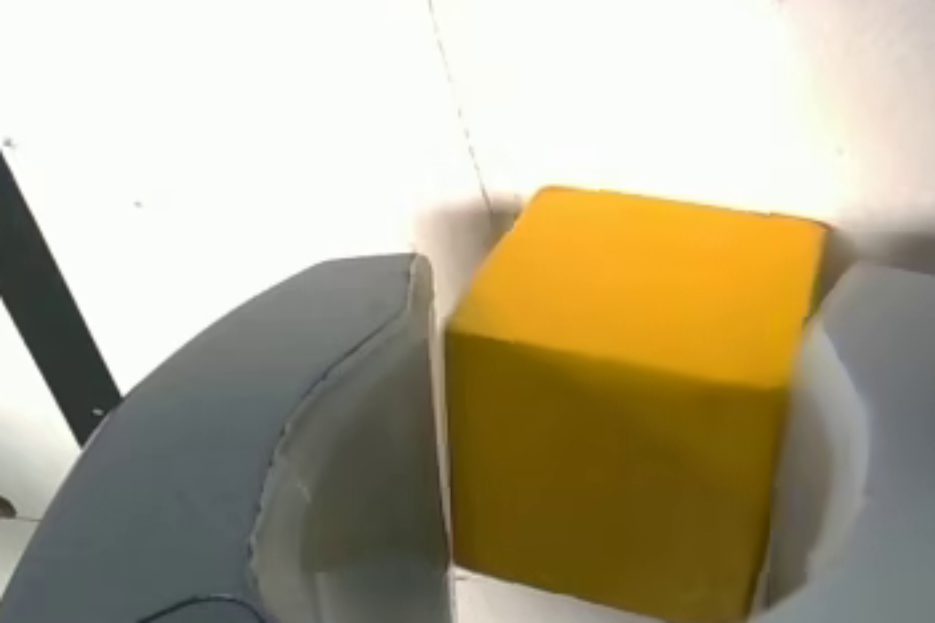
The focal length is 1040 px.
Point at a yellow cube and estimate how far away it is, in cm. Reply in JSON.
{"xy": [632, 400], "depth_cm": 11.3}
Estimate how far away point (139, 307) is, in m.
0.200
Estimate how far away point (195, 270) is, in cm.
18.8
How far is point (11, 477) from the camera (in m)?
0.252
